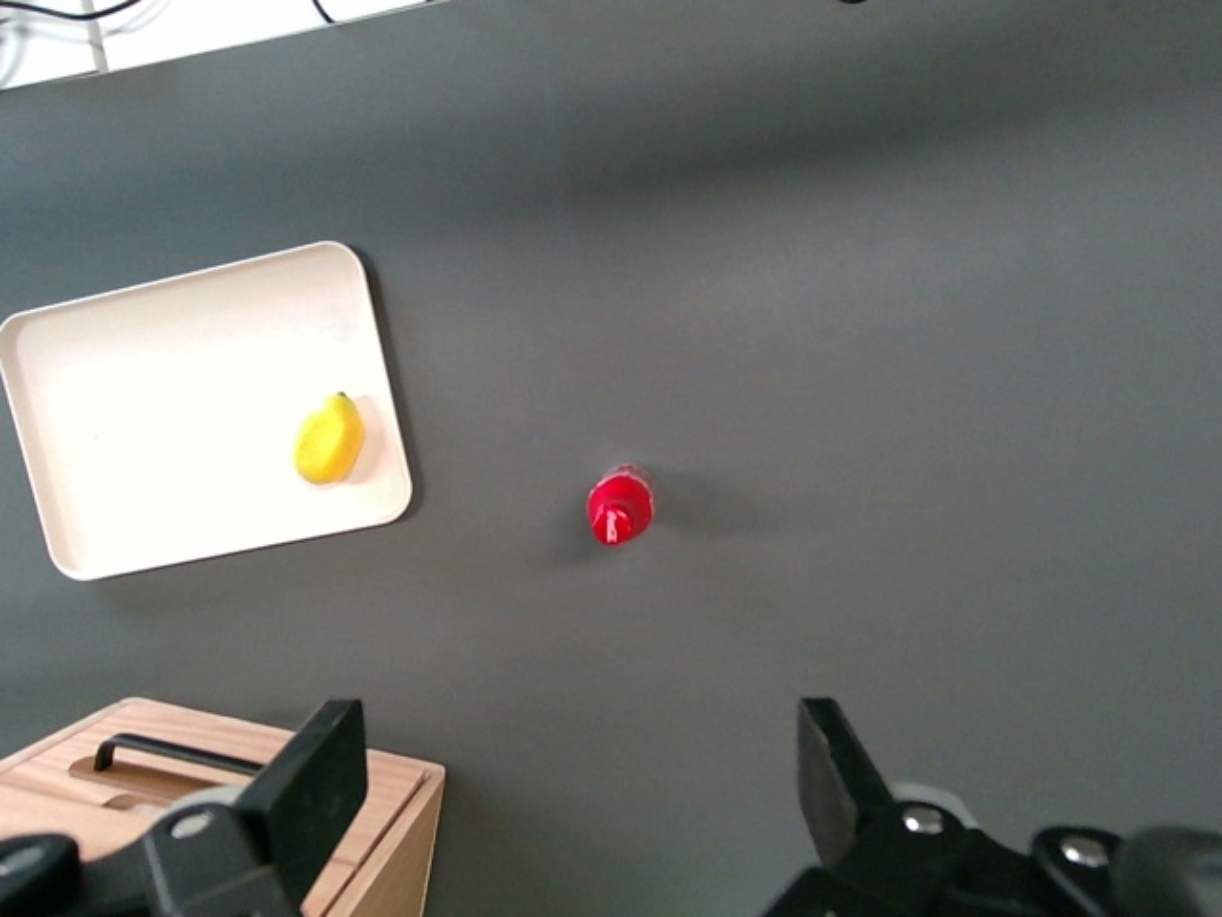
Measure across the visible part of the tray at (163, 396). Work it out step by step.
Physical span ≈ 27.0 cm
Opposite edges: (172, 277), (233, 551)
Span in the image = √((233 - 172)² + (551 - 277)²) = 281 px
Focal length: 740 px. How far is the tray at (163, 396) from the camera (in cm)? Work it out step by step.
Depth = focal length × physical span / span in the image = 740 × 27.0 / 281 = 71.1 cm
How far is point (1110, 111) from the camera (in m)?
0.64
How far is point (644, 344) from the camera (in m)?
0.68
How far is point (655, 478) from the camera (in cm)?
68.8
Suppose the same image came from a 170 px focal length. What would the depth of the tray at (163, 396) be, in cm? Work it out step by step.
Depth = focal length × physical span / span in the image = 170 × 27.0 / 281 = 16.3 cm
